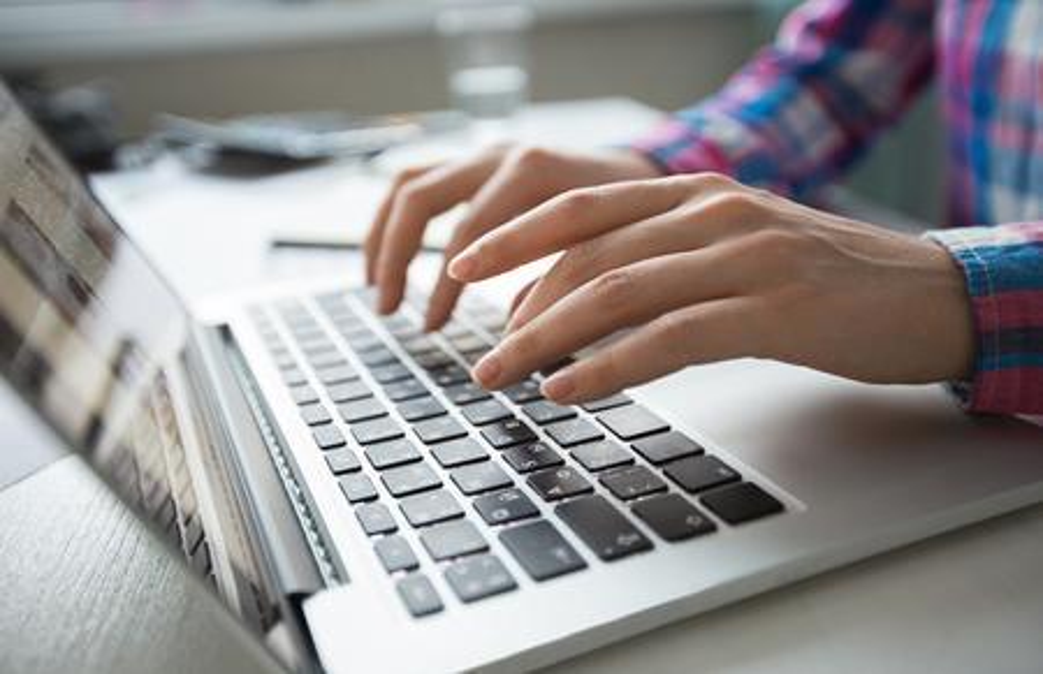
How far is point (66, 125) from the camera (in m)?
1.00
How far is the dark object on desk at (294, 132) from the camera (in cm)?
103.8
